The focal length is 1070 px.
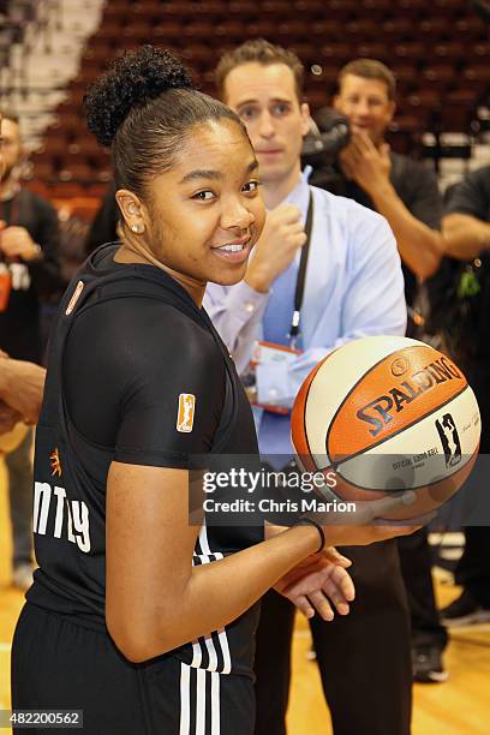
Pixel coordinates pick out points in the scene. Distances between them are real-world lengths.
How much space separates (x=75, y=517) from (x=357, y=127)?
2.64 meters

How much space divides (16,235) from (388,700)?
9.25ft

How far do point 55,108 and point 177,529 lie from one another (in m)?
12.1

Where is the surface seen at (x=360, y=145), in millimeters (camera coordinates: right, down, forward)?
(376, -719, 3477)

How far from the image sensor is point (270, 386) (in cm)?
230

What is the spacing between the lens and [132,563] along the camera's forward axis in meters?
1.29

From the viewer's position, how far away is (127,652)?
1.35 meters

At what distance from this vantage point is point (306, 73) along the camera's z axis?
1224cm

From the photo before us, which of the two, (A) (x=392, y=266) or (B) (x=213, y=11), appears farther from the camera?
(B) (x=213, y=11)

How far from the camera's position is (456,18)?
12961 mm

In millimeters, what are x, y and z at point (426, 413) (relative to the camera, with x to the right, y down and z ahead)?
(280, 71, 1649)

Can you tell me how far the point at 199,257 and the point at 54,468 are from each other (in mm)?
357

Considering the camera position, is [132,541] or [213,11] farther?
[213,11]

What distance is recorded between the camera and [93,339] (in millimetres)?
1378

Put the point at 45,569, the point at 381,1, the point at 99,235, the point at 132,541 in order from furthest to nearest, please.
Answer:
the point at 381,1 > the point at 99,235 > the point at 45,569 > the point at 132,541

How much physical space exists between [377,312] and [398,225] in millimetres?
1272

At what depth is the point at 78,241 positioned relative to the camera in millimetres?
7262

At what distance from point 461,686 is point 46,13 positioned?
1298cm

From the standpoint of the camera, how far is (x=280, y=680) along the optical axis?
230cm

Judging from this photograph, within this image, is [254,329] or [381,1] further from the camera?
[381,1]

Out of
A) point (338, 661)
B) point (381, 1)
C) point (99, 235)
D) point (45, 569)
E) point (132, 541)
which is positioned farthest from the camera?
point (381, 1)

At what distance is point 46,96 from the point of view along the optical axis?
44.2ft

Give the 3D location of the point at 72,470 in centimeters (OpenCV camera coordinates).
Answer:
(-23, 14, 144)
